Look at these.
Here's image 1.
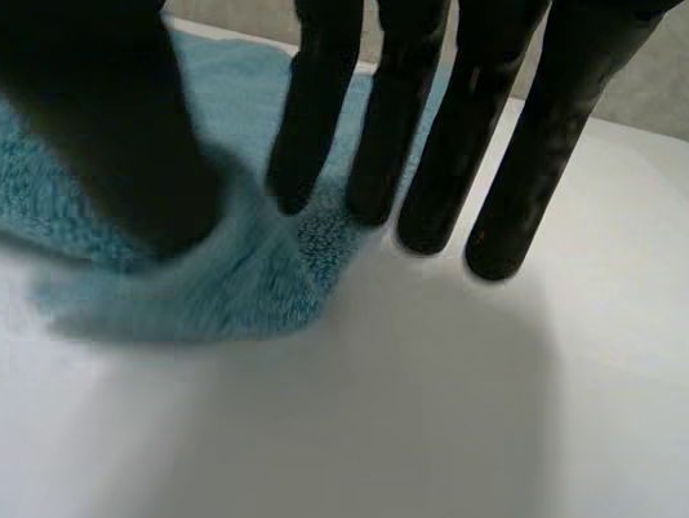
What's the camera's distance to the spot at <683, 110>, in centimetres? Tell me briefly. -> Approximately 59.9 centimeters.
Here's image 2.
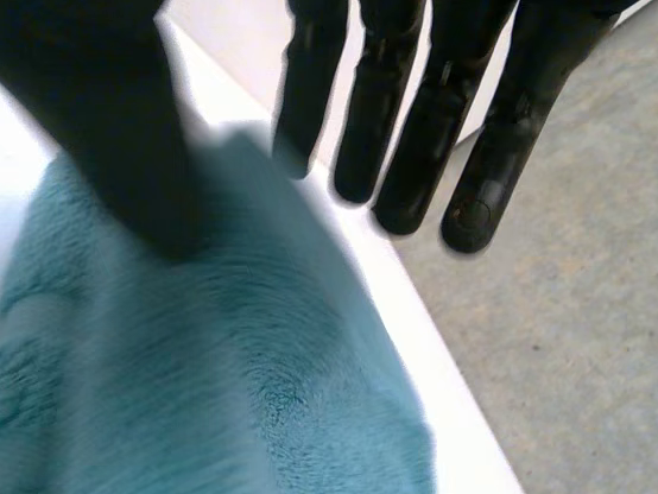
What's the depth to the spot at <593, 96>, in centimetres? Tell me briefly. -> Roughly 70.3 centimeters.
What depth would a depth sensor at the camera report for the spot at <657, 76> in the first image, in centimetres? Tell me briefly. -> It's about 59.0 centimeters away.
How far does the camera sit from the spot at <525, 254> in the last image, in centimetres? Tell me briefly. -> Depth: 65.2 centimeters.
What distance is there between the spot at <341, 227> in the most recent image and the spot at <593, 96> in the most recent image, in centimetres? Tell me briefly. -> Straight line: 43.8 centimeters.
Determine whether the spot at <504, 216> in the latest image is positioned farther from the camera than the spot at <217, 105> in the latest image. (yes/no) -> yes
